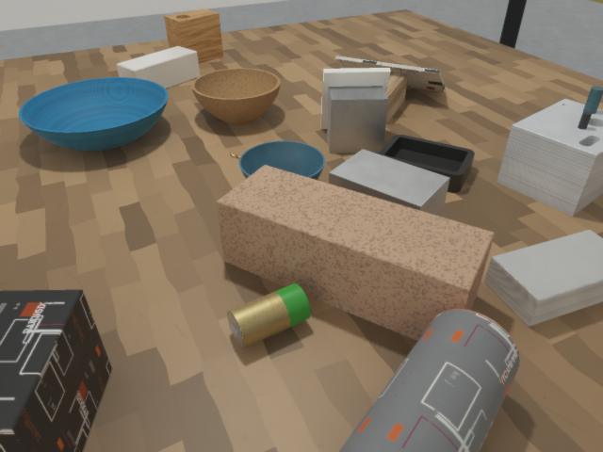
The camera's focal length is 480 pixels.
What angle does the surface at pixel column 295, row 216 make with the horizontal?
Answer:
0 degrees
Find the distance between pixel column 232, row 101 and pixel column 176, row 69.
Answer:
7.9 inches
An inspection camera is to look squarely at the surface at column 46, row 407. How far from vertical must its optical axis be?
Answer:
90 degrees
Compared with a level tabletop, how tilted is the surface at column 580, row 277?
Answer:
0 degrees
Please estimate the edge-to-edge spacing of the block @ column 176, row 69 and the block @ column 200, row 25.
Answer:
0.7 inches
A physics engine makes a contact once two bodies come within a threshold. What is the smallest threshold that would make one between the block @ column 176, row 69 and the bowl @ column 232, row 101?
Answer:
3.9 inches
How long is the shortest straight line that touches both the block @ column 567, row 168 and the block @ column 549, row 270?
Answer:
2.2 inches
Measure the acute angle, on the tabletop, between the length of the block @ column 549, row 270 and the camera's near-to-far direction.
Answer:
70 degrees
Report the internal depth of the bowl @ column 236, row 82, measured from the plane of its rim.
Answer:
1.6 inches
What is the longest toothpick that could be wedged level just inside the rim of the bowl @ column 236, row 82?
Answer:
3.9 inches
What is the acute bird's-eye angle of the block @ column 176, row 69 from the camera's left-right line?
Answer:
50 degrees
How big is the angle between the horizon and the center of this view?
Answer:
36 degrees
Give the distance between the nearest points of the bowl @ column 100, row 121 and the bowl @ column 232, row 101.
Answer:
1.1 inches
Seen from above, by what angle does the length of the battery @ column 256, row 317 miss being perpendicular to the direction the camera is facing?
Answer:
31 degrees
